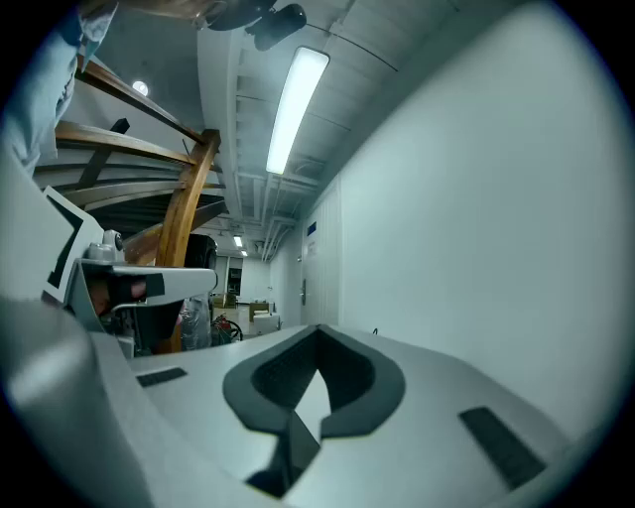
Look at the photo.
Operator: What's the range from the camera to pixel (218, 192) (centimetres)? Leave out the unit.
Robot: 209.8
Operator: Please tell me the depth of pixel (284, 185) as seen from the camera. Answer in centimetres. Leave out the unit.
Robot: 167.5
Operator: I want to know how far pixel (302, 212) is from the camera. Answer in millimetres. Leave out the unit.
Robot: 2194
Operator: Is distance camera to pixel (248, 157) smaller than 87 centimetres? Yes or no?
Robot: no
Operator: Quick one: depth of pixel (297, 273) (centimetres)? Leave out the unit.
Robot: 215.4
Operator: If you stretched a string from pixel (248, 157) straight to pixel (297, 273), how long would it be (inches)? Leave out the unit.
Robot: 63.8
